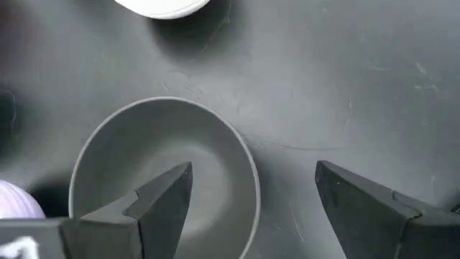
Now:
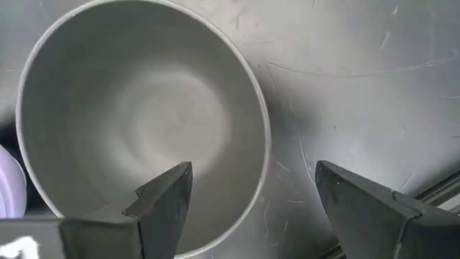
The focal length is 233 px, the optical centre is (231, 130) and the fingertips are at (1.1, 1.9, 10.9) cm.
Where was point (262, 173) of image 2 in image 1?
[255, 222]
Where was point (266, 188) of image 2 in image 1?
[259, 240]
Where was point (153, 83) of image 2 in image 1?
[170, 154]
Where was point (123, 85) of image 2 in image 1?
[148, 156]
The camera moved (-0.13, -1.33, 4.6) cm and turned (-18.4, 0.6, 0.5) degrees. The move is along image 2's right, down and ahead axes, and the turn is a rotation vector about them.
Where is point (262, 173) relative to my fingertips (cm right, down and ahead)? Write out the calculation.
Same point in image 1: (255, 222)
Lens distortion: small
With the camera's turn undone = (255, 222) rotated by (18.4, -0.6, -0.5) degrees = (251, 143)
Parallax in y = 143 - 173 = -30 px
Pixels from centre = 143 - 130 = 13 px
Depth = (focal length * move down - pixels from centre * move ahead) / parallax = (233 * (-1.33) - 13 * 4.6) / (-30) = (-309.89 - 59.8) / (-30) = -369.69 / (-30) = 12.3 cm
Right of the camera = (x - centre x) * depth / focal length = (262 - 231) * 12.3 / 233 = 1.6 cm
Down from the camera = (y - centre y) * depth / focal length = (173 - 130) * 12.3 / 233 = 2.3 cm
From the fingertips = (right, down, depth) - fingertips = (1.6, 2.3, 12.3) - (1.1, 1.9, 10.9) = (0.5, 0.4, 1.4) cm
Between the fingers? maybe
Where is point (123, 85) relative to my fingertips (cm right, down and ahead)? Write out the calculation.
Same point in image 1: (148, 156)
Lens distortion: small
With the camera's turn undone = (148, 156) rotated by (18.4, -0.6, -0.5) degrees = (144, 81)
Parallax in x = 144 - 123 = 21 px
Pixels from centre = 144 - 231 = -87 px
Depth = (focal length * move right - pixels from centre * move ahead) / parallax = (233 * (-0.13) - (-87) * 4.6) / 21 = (-30.29 - (-400.2)) / 21 = 369.91 / 21 = 17.6 cm
Right of the camera = (x - centre x) * depth / focal length = (123 - 231) * 17.6 / 233 = -8.2 cm
Down from the camera = (y - centre y) * depth / focal length = (85 - 130) * 17.6 / 233 = -3.4 cm
From the fingertips = (right, down, depth) - fingertips = (-8.2, -3.4, 17.6) - (1.1, 1.9, 10.9) = (-9.3, -5.3, 6.7) cm
Between the fingers? no
